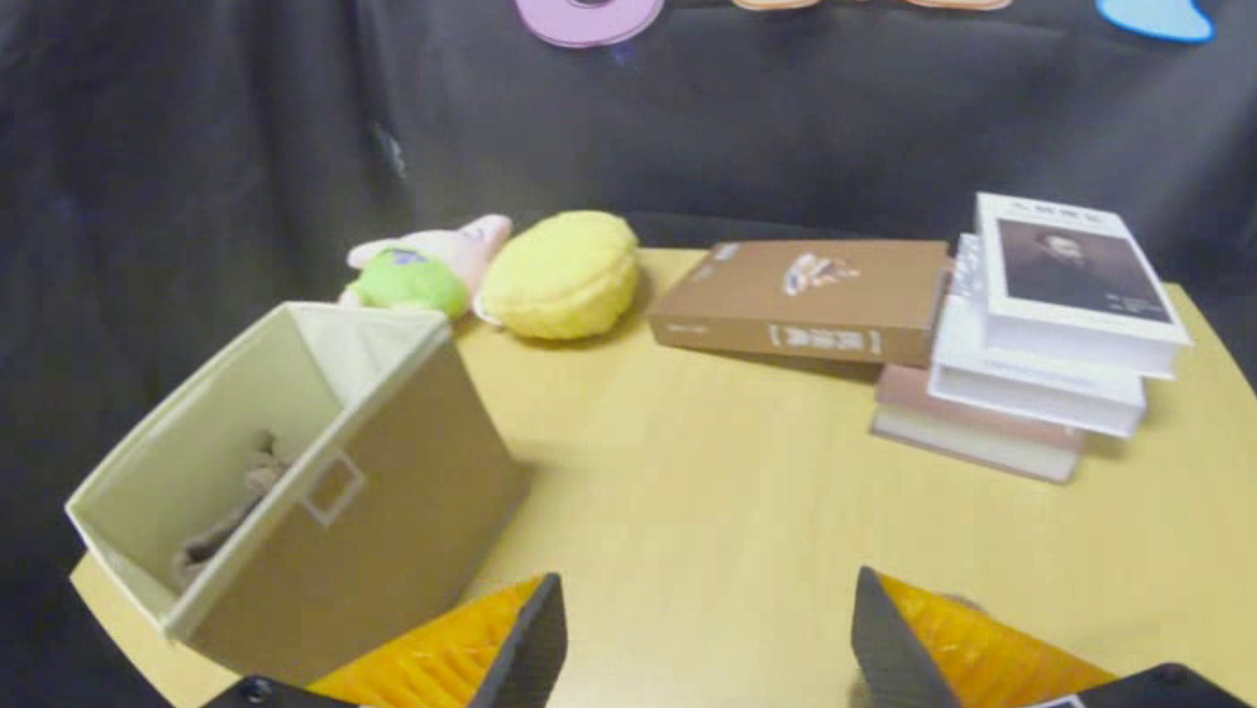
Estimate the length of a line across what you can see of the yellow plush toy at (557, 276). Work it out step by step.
Actual span ~ 15.7 cm
Edges: (486, 276), (638, 276)
Span in the image = 638 - 486 = 152 px
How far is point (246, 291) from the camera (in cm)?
70.7
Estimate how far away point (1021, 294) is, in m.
0.405
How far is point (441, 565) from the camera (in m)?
0.346
